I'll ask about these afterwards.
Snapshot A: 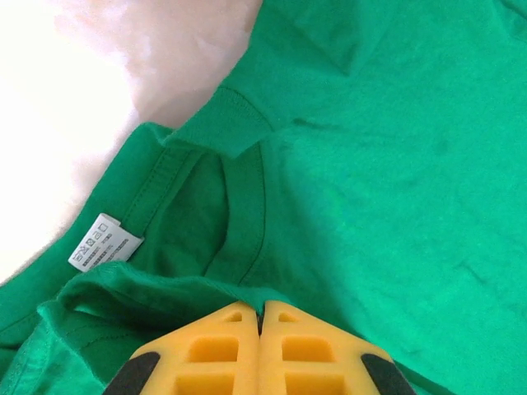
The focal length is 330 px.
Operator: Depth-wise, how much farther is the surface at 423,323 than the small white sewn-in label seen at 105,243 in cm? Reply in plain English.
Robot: Just about 8.8 cm.
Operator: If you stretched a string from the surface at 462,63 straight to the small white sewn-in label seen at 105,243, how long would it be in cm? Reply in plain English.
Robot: Straight line: 21.5 cm.
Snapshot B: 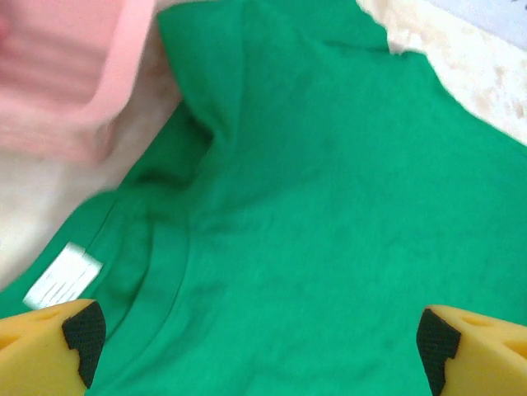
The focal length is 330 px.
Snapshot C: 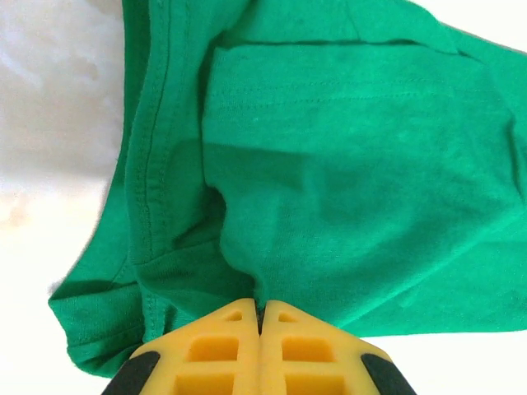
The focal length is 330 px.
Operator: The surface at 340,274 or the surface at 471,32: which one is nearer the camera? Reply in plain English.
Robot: It's the surface at 340,274.
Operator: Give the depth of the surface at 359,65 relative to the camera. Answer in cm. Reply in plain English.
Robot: Roughly 16.0 cm.
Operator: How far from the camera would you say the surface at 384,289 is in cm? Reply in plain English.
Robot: Depth: 15.7 cm.
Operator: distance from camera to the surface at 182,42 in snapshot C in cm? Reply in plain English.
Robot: Its depth is about 13.1 cm.
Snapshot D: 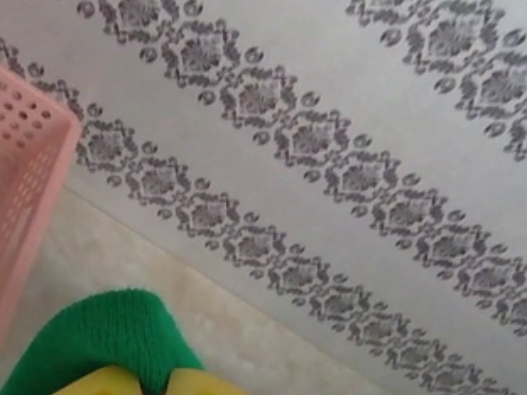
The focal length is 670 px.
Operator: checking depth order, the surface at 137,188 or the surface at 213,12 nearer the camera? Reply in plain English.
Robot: The closer one is the surface at 213,12.
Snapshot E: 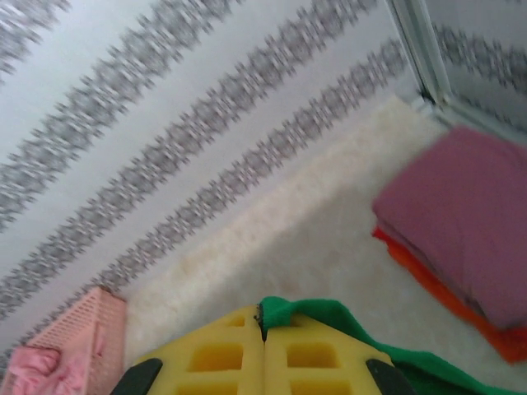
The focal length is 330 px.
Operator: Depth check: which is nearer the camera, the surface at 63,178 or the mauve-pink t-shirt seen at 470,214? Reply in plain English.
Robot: The closer one is the mauve-pink t-shirt seen at 470,214.
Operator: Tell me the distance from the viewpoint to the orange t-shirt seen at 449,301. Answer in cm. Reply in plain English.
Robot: Estimated at 35.2 cm.
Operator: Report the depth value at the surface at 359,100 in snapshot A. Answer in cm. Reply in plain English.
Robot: Somewhere near 17.2 cm.
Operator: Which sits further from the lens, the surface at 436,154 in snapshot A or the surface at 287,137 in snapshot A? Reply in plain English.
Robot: It would be the surface at 436,154 in snapshot A.
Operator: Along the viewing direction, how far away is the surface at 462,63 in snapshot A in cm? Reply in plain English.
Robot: Somewhere near 18.6 cm.
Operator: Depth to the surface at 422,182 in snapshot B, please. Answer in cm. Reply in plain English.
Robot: Around 26.7 cm.
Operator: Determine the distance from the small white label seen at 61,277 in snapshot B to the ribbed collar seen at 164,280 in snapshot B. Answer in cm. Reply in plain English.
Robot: 5.2 cm
